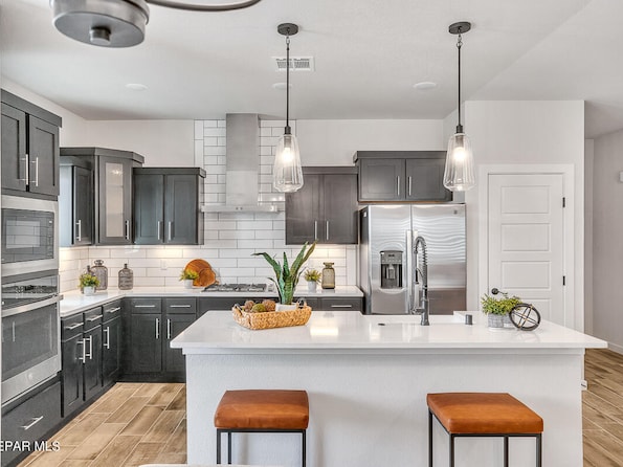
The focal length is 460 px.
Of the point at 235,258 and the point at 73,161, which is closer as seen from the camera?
the point at 73,161

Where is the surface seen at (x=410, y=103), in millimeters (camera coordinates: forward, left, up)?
(4640, -1006, 1317)

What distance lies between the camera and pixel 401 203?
483 centimetres

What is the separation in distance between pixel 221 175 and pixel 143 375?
230 cm

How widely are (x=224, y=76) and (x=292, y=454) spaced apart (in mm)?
2942

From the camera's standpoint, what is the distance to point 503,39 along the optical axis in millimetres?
3109

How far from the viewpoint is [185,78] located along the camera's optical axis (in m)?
3.91

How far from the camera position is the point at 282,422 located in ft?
7.03

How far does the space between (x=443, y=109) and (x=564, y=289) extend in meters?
2.21

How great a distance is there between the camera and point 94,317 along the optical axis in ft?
13.4

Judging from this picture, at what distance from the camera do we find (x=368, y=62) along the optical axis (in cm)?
354

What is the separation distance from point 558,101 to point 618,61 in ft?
3.23

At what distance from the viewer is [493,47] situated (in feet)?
10.7

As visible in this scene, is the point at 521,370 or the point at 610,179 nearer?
the point at 521,370

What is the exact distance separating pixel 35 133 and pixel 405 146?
12.3 feet

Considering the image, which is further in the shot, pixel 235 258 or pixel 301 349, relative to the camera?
pixel 235 258

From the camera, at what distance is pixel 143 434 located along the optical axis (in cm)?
347

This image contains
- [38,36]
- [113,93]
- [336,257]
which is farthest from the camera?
[336,257]

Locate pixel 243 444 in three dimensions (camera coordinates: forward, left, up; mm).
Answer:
(2585, 381, -1182)

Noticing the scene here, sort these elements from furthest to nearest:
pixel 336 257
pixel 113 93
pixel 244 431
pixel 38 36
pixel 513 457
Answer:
pixel 336 257, pixel 113 93, pixel 38 36, pixel 513 457, pixel 244 431

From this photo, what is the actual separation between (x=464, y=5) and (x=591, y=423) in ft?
10.7

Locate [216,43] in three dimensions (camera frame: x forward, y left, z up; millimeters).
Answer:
(3194, 658, 1315)

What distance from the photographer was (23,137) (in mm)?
2812
